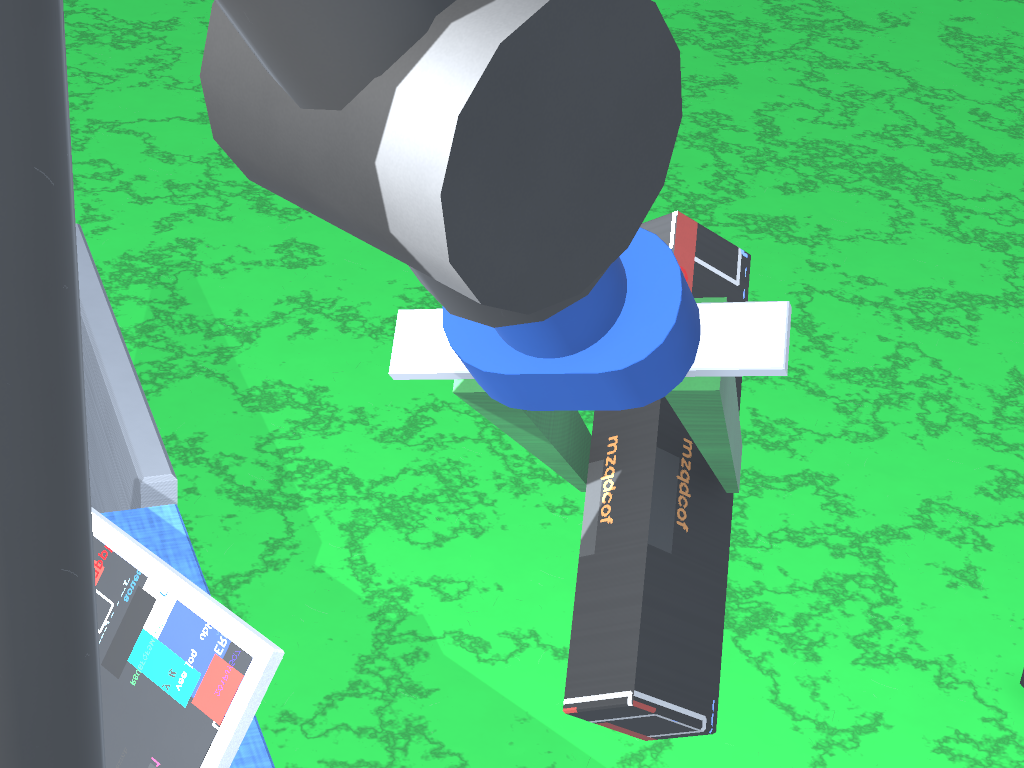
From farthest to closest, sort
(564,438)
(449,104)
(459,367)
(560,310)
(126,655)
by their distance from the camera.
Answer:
(126,655) → (564,438) → (459,367) → (560,310) → (449,104)

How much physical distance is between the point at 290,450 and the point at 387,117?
88.26 inches

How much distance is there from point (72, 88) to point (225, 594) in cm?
175.8

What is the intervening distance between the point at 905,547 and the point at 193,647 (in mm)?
1814

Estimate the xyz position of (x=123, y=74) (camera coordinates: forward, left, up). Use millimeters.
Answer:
(3878, 799, 637)

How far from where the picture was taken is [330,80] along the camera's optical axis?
43.9 cm

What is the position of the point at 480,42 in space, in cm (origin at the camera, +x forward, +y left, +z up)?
(42.3, 0.7, 7.7)

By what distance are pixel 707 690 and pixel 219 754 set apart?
0.923 ft

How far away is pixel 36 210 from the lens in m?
0.419

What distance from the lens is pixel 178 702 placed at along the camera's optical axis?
34.67 inches

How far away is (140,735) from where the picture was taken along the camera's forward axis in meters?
0.890

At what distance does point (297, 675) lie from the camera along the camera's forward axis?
221.8 centimetres

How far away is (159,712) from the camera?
2.907 feet

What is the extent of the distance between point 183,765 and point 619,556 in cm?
29.4

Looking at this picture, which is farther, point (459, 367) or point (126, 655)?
point (126, 655)

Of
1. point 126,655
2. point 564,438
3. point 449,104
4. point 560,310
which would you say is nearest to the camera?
point 449,104

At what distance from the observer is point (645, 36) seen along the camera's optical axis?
0.456 meters

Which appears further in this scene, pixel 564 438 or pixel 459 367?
pixel 564 438

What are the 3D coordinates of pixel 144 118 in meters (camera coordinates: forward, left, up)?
(3.680, 0.717, 0.518)

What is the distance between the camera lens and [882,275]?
331.6 centimetres

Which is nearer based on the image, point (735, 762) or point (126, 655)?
point (126, 655)

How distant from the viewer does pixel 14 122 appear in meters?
0.405

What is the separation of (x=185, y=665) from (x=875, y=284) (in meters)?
2.542
